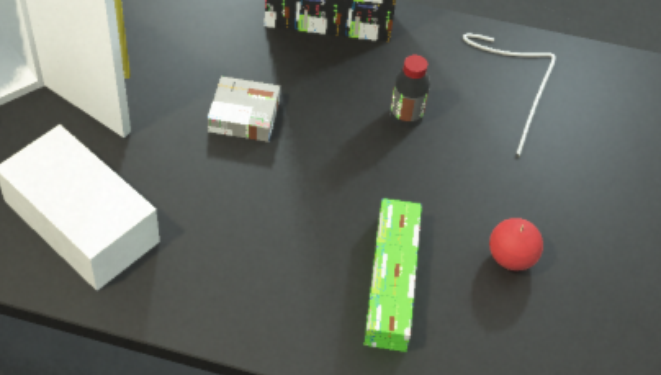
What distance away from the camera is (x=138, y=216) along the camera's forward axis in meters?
1.197

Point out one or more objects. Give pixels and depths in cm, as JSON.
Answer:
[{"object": "bottle", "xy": [409, 92], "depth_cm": 134.2}]

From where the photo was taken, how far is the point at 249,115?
135.7 centimetres

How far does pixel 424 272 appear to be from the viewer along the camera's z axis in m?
1.262

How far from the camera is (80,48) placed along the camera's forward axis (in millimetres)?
1265

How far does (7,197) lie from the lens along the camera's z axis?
1.262 meters

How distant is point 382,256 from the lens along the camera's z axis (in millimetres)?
1225
